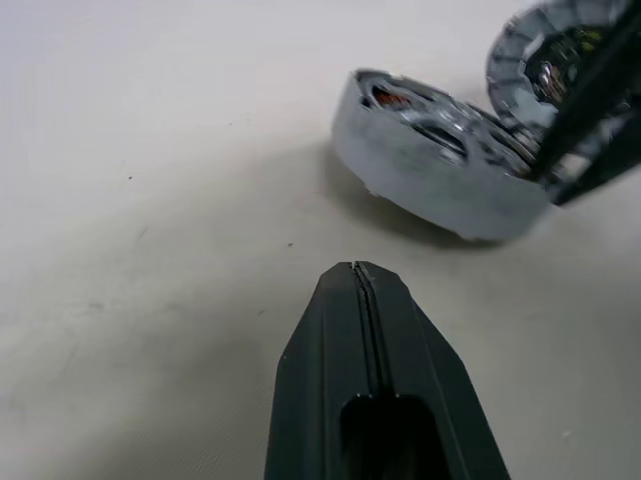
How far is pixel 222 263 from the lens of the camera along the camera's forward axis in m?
0.147

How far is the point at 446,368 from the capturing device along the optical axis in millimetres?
63

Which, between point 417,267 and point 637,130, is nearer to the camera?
point 637,130

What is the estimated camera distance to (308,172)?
7.53 inches

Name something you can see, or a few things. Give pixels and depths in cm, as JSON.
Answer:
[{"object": "lid", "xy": [545, 59], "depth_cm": 17.7}]

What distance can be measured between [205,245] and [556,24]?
0.176 meters

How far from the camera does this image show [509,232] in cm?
15.0

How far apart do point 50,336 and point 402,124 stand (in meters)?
0.132

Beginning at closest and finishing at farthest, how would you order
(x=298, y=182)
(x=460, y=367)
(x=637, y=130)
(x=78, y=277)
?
(x=460, y=367), (x=637, y=130), (x=78, y=277), (x=298, y=182)

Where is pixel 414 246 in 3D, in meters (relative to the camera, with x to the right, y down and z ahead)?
(0.038, 0.002, 0.160)

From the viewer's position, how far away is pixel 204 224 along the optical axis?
163mm

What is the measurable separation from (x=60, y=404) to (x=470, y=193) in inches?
5.65

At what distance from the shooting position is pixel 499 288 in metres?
0.146

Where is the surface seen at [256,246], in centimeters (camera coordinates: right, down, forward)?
(-2.5, 0.2, 15.5)

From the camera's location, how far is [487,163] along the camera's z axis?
13.9 centimetres

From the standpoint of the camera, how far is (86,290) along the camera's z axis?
13.5 cm

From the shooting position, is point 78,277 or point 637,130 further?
point 78,277
